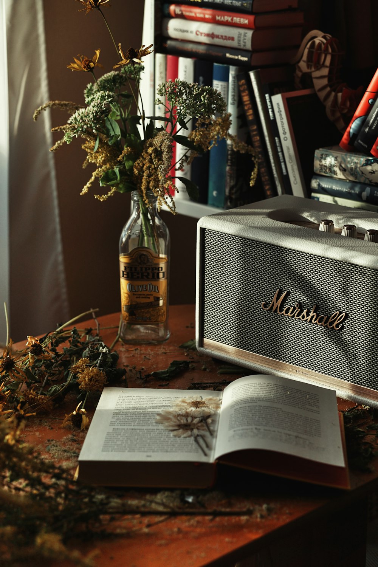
true-size winner the blue book spine at <221, 144> vs the open book at <214, 434>: the open book
further back: the book spine at <202, 157> or the open book at <214, 434>: the book spine
the book spine at <202, 157> max extent: 0.21 metres
